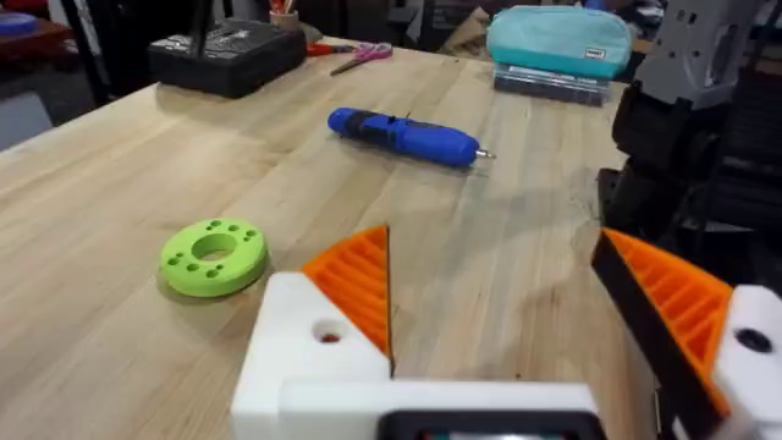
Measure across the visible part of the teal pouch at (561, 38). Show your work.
Physical span ≈ 23.5 cm
Endpoints: (488, 27), (631, 50)
Span in the image = √((631 − 488)² + (50 − 27)²) = 145 px
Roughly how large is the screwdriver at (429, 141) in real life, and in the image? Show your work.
Physical span ≈ 22.8 cm
Endpoints: (329, 116), (493, 157)
Span in the image = √((493 − 329)² + (157 − 116)²) = 169 px
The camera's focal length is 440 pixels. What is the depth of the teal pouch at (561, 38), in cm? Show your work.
Depth = focal length × physical span ÷ span in the image = 440 × 23.5 ÷ 145 = 71.3 cm
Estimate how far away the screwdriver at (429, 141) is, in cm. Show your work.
Depth = focal length × physical span ÷ span in the image = 440 × 22.8 ÷ 169 = 59.4 cm
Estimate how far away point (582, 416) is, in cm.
10.7
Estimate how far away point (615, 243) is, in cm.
18.2
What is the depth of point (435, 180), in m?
0.542
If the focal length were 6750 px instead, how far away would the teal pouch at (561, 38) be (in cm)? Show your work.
Depth = focal length × physical span ÷ span in the image = 6750 × 23.5 ÷ 145 = 1094.0 cm
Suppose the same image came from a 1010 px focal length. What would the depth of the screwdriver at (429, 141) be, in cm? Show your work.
Depth = focal length × physical span ÷ span in the image = 1010 × 22.8 ÷ 169 = 136.3 cm
